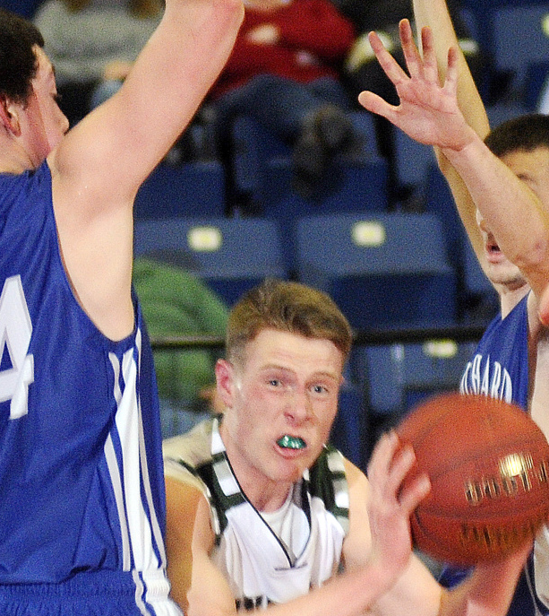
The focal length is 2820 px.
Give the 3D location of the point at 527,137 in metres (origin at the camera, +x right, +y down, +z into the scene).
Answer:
(0.58, -0.39, 6.52)

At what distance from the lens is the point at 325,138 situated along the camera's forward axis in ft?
45.1

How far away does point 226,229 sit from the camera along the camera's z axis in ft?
41.8

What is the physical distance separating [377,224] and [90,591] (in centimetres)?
832

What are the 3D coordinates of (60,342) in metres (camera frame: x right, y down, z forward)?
(-0.37, 0.06, 4.88)

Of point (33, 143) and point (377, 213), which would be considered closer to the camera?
point (33, 143)

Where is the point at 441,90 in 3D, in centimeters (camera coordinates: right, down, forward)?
(34, -44, 570)

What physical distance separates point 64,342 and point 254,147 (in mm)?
9370

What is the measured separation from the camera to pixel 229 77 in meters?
14.8

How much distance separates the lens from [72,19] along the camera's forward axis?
14.3 meters

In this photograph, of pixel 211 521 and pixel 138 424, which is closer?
pixel 138 424

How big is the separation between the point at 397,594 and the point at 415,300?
6.62 m

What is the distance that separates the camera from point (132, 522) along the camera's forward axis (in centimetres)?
497

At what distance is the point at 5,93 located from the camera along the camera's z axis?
5.16m

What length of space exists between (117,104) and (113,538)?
0.77m

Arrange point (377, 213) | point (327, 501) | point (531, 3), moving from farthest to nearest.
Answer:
point (531, 3) > point (377, 213) > point (327, 501)

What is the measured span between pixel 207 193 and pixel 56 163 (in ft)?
29.6

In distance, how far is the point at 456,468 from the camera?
17.6 ft

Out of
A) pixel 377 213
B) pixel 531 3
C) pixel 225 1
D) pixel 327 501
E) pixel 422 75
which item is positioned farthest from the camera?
pixel 531 3

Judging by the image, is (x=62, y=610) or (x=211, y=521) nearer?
(x=62, y=610)

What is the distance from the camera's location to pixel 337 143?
13.8 metres

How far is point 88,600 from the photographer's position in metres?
4.86

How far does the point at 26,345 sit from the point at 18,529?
12.5 inches
